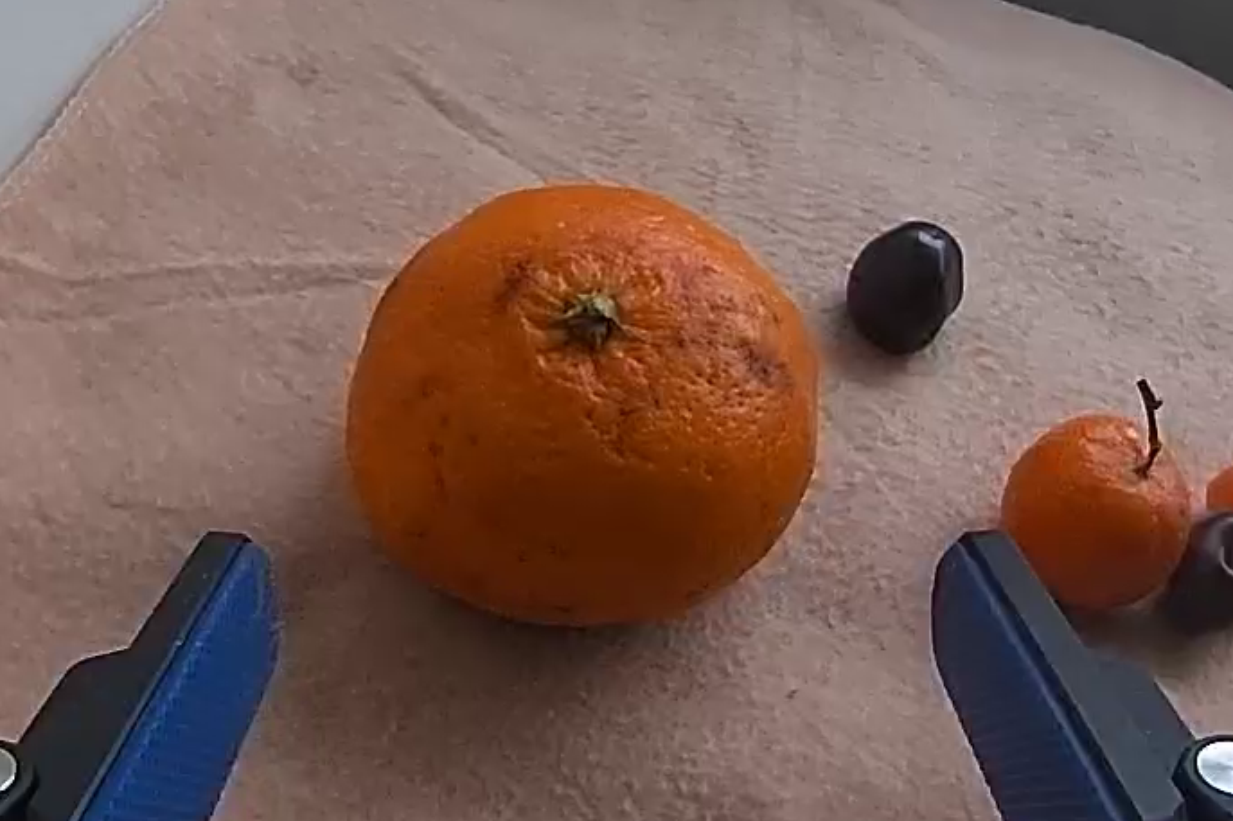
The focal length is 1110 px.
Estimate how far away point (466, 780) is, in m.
0.147
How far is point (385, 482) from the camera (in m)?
0.153
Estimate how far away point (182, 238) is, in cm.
21.3
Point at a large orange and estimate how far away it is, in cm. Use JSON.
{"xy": [583, 396], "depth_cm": 14.6}
